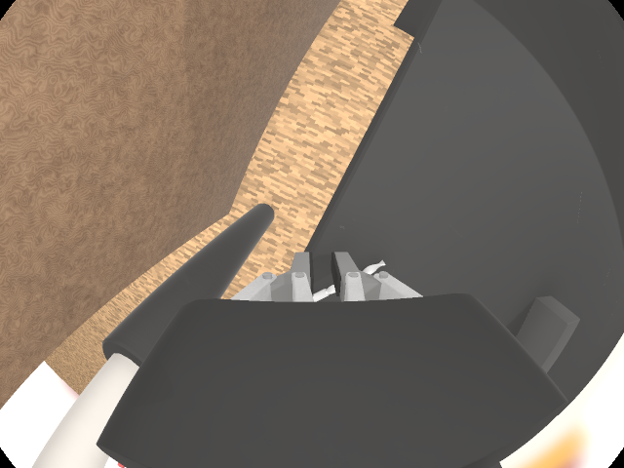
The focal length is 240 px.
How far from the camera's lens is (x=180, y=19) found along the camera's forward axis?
0.522 ft

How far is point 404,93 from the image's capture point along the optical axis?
0.115 metres

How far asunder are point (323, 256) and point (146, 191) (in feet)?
1.031

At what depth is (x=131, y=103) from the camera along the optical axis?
180mm

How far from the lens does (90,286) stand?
0.220 metres

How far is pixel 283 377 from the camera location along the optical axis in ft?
0.114

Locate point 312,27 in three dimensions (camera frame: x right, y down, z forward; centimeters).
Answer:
(0.2, -68.6, 57.1)

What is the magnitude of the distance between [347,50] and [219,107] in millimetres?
615

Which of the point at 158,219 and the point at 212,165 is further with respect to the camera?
the point at 212,165

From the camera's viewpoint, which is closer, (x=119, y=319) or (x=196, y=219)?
(x=196, y=219)

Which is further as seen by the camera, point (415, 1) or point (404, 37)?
point (404, 37)

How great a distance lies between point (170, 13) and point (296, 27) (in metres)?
0.480

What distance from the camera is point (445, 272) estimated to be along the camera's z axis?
150 millimetres

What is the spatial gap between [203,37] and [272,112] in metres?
0.566

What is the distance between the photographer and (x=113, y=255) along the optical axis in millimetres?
265

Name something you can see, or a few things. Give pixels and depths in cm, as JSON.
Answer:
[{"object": "block", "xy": [547, 331], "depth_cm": 13.2}]

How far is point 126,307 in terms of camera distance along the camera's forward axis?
3.500 feet

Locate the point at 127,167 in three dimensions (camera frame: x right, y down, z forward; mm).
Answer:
(-238, -86, 229)
